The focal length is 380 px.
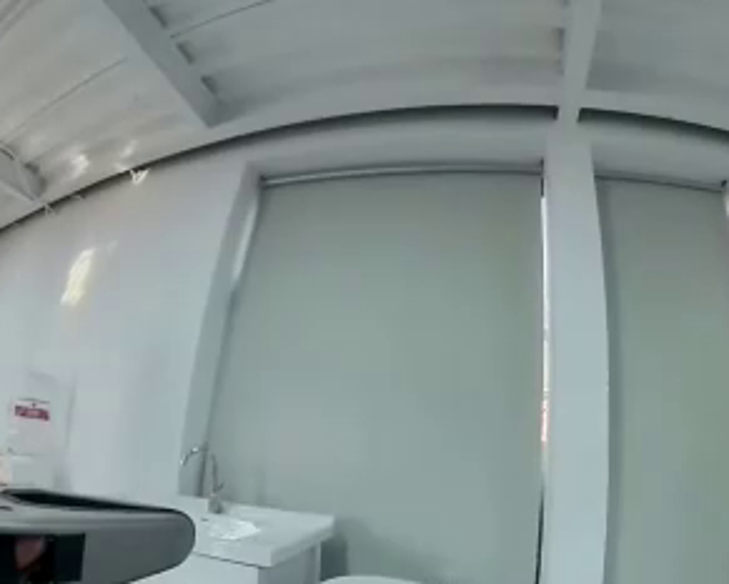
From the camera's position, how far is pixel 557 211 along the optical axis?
1587 millimetres

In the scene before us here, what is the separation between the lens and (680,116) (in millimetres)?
1472

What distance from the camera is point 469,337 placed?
1.584 meters

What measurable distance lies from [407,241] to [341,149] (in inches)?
25.99

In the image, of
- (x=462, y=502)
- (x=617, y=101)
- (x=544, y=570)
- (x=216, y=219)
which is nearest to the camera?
(x=544, y=570)

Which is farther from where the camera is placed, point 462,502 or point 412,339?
point 412,339

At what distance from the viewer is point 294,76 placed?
6.843 feet

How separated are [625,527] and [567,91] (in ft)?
6.380

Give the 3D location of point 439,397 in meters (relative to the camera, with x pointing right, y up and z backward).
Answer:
(0.306, -0.430, -1.505)

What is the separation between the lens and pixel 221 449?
5.581 feet

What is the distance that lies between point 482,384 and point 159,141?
246.3 centimetres

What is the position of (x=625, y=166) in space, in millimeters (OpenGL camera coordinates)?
(1282, 724, -1706)

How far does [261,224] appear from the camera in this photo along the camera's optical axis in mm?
2229

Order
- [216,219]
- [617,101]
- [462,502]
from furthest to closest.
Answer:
[216,219] → [617,101] → [462,502]

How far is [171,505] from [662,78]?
2.996 metres

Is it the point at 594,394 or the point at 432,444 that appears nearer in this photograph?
the point at 594,394

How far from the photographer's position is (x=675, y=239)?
1505mm

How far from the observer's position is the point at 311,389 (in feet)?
5.536

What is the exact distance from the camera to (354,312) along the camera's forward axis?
179.4 centimetres

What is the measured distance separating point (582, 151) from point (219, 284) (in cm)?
191.8

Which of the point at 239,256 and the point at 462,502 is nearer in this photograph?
the point at 462,502

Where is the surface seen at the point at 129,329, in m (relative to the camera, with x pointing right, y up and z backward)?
(-1.300, -0.145, -2.015)

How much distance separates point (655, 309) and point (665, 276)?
188 millimetres
